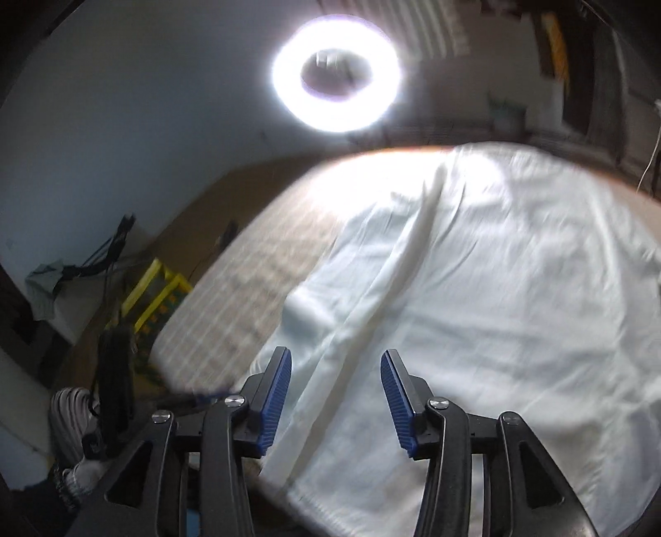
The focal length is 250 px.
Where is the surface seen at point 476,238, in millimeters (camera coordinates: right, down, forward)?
(163, -57, 254)

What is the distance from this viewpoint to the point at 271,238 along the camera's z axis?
1.460 ft

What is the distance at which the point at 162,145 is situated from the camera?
1562 millimetres

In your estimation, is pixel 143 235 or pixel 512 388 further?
pixel 143 235

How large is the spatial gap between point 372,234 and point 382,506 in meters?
0.31

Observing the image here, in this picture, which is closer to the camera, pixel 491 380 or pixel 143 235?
pixel 491 380

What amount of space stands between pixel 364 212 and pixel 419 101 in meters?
1.23

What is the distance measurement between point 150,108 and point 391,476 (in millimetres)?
2544

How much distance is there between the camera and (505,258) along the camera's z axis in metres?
0.23

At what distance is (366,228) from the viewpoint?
34.8 cm

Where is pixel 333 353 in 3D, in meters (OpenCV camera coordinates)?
(0.000, 0.062, 0.237)

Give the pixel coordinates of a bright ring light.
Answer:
(336, 72)

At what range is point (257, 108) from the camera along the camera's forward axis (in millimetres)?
1953

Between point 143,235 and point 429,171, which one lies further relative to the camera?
point 143,235

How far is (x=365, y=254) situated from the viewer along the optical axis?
315mm

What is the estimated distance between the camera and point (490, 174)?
0.32 meters

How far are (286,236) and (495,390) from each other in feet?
1.23

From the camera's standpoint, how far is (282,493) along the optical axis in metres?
0.15
